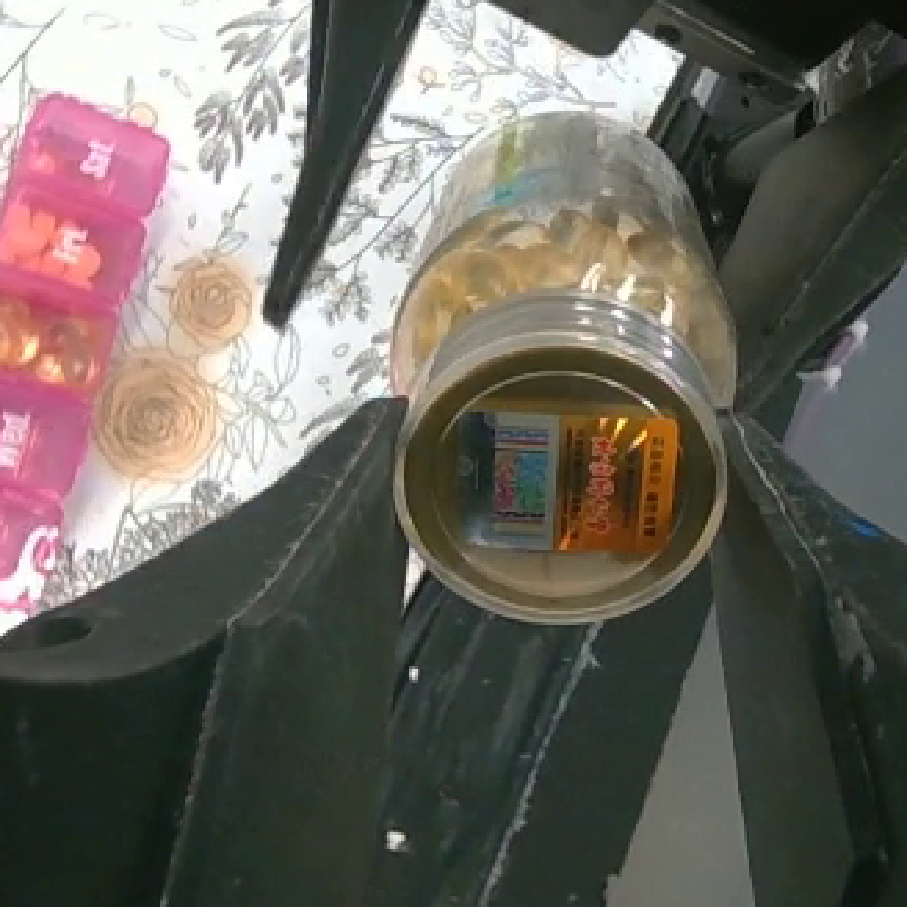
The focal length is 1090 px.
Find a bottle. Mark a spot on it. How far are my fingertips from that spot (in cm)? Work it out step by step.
Where the fingertips would meet: at (562, 434), depth ≈ 14.9 cm
Bottle: at (568, 335), depth ≈ 12.2 cm
Ahead = object depth - fingertip depth = 12.2 - 14.9 = -2.7 cm
Right of the fingertips ≈ 0.1 cm
Down from the fingertips ≈ -1.4 cm
Distance = sqrt(ahead^2 + right^2 + down^2) = sqrt((-2.7)^2 + 0.1^2 + (-1.4)^2) = 3.0 cm
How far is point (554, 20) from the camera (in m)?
0.216
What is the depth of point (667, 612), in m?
0.450
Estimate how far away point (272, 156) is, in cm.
38.0
